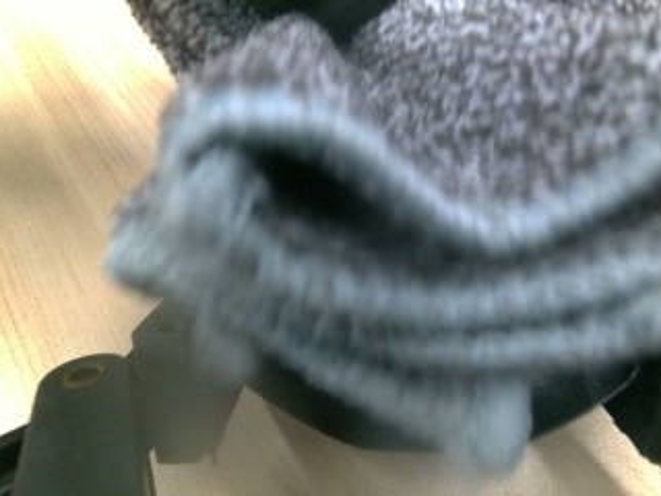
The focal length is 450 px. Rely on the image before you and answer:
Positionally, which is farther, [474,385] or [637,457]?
[637,457]

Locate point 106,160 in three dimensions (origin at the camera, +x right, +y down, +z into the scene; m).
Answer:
(-0.066, -0.026, 0.139)

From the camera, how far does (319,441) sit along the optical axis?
9.3 centimetres

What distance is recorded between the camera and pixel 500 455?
2.43 inches

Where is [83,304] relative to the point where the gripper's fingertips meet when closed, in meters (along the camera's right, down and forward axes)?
(-0.079, 0.008, 0.004)

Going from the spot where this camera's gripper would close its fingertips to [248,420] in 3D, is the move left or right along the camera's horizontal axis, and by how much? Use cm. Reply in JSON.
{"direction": "left", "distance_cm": 3.6}

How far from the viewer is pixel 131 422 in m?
0.055

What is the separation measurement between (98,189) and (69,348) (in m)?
0.047

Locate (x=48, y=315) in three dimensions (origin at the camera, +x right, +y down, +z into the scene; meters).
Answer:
(-0.068, 0.016, 0.115)

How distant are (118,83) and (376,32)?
11.5cm

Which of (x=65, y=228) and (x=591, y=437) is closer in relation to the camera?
(x=591, y=437)

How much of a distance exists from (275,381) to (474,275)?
0.136ft

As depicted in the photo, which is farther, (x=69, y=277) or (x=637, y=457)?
(x=69, y=277)

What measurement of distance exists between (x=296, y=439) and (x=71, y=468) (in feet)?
0.172

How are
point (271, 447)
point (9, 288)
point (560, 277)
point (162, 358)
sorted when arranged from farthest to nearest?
point (9, 288) > point (271, 447) > point (162, 358) > point (560, 277)

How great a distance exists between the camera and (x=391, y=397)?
2.15 inches

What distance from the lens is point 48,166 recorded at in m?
0.140

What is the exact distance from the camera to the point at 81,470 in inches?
1.93

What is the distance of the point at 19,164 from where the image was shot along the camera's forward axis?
5.56 inches

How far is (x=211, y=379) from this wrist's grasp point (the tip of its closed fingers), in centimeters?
5.5

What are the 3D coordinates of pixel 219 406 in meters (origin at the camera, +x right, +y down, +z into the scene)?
(-0.018, 0.026, 0.077)

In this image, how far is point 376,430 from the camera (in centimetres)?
8.3

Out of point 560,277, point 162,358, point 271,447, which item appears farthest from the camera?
point 271,447

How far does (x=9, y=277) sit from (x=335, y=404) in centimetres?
9.6

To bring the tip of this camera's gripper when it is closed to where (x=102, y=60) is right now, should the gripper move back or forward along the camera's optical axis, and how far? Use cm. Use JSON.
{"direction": "forward", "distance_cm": 5.3}

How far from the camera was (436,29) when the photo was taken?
0.228ft
